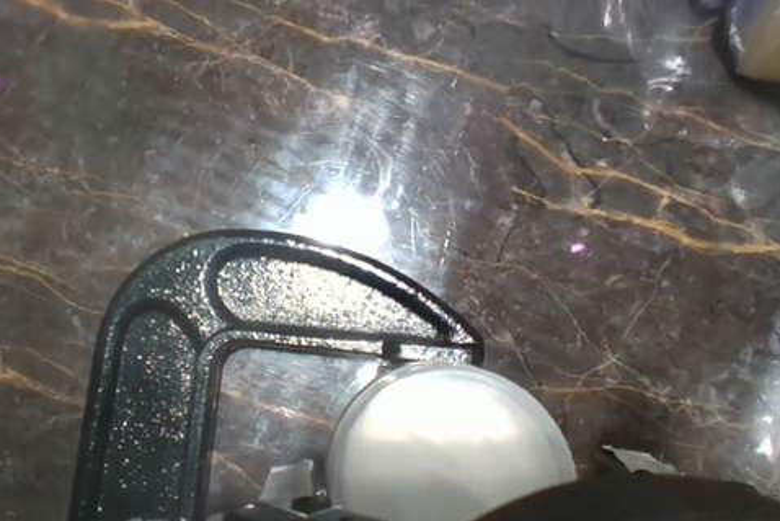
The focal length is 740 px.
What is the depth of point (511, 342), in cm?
28.4
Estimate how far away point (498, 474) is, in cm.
20.1
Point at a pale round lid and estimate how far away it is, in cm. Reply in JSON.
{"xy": [449, 446], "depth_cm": 20.2}
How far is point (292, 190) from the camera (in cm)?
28.8
